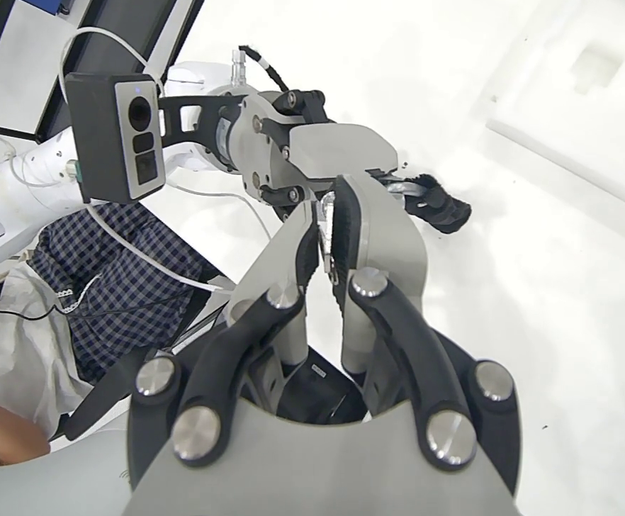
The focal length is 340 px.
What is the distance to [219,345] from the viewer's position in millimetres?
75

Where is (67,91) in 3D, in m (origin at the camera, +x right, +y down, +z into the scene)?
(-0.126, -0.084, 0.165)

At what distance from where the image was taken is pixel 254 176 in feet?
0.770

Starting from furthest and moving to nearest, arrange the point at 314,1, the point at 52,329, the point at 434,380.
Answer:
the point at 52,329
the point at 314,1
the point at 434,380

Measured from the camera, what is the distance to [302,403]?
901 mm

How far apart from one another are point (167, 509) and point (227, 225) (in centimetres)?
53.2

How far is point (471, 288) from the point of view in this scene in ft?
1.378

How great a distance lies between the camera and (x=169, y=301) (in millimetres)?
758

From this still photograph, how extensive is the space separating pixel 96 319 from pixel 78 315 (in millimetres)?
43

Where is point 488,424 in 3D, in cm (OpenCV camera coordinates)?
(3.3, 3.1, 6.5)

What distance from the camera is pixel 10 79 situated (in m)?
1.972

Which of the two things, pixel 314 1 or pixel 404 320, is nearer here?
pixel 404 320

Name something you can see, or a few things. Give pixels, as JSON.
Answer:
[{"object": "black fabric-sleeved cable", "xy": [435, 209]}]

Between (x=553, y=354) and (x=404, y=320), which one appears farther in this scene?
(x=553, y=354)

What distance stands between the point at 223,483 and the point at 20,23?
299.8cm

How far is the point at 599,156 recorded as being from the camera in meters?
0.316

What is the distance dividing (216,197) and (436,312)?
0.387 meters

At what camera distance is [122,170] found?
0.180 m
